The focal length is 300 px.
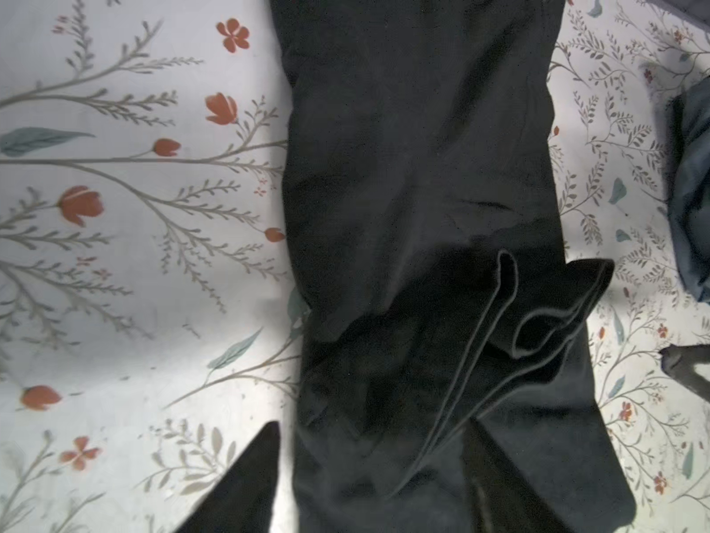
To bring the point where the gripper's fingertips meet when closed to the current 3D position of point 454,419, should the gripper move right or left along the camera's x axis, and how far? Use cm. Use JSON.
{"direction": "right", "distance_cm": 3.8}

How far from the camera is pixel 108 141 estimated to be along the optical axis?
0.462 ft

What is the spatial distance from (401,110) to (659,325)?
1.034 feet

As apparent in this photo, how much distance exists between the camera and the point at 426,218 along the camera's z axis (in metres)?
0.17

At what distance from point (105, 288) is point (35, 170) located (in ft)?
0.17

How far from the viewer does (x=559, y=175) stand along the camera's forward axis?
241mm

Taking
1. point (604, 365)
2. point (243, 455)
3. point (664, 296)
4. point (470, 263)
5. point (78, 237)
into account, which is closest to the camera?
point (243, 455)

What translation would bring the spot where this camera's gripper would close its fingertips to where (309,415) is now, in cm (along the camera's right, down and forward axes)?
(-2.5, 1.3, 4.5)

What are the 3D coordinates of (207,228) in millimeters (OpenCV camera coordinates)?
(-72, -17, 151)

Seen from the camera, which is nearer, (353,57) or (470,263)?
(353,57)

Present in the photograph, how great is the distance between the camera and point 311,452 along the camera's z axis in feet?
0.26

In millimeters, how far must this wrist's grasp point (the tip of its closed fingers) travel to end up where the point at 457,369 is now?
52

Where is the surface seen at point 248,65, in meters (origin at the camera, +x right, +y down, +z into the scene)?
(-0.057, -0.101, 0.165)

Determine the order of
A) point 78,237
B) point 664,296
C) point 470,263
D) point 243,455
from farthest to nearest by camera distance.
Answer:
point 664,296
point 470,263
point 78,237
point 243,455

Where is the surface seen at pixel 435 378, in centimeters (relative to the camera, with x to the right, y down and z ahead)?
(3.5, 4.5, 12.8)

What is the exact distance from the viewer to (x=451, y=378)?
124mm

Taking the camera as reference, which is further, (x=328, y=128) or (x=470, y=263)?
(x=470, y=263)

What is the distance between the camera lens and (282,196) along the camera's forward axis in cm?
15.8

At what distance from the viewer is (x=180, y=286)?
0.477ft

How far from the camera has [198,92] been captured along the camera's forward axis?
0.15 metres

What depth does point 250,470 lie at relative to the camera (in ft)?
0.24

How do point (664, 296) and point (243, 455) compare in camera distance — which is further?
point (664, 296)

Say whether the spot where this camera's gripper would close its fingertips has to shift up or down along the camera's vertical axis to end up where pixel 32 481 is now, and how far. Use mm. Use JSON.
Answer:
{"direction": "down", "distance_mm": 28}

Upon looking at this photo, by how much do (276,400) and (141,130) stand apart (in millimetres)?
138

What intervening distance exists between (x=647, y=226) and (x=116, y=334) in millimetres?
420

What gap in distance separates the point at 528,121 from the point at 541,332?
5.75 inches

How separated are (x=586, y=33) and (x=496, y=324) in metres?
0.31
